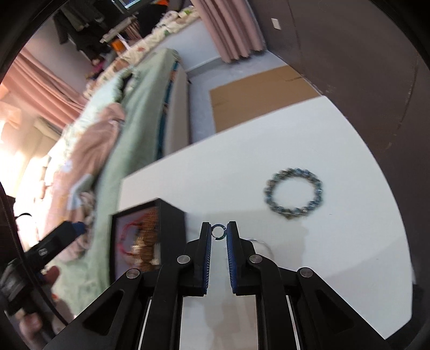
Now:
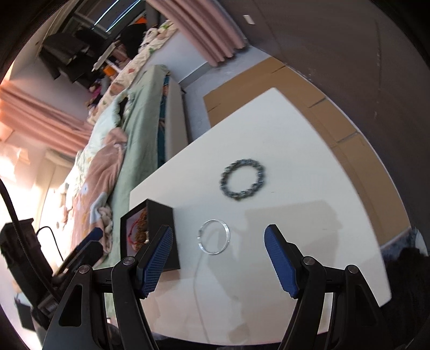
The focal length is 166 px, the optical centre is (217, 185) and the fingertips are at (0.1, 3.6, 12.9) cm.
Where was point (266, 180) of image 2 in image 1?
[324, 200]
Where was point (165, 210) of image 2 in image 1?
[177, 215]
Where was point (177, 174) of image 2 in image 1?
[195, 168]
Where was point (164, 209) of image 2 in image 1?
[176, 213]
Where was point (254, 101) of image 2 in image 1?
[298, 104]
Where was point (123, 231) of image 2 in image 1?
[113, 233]
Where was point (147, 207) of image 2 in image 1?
[159, 210]
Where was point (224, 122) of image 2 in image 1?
[260, 120]
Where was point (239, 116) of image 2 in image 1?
[281, 117]
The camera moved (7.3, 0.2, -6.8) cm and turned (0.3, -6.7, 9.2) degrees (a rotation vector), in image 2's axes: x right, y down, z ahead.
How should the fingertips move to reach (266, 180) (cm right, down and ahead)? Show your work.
In image 1: (324, 200)
Lens distortion: too large to triangulate
Depth ~ 21.0 cm
Right of the camera ~ 6.4 cm
Down from the camera ~ -0.6 cm
From the fingertips = (right, down, depth) - fingertips = (6.4, -0.6, 21.0) - (0.1, 3.6, 12.9) = (6.3, -4.2, 8.1) cm
Between the fingers? no
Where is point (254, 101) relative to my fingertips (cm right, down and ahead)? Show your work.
In image 1: (298, 104)
Lens distortion: too large to triangulate
Depth ~ 26.8 cm
Right of the camera ~ 6.7 cm
Down from the camera ~ -15.1 cm
From the fingertips = (right, down, depth) - fingertips = (6.7, -15.1, 26.8) - (0.1, 3.6, 12.9) = (6.6, -18.7, 13.9) cm
Between the fingers? no
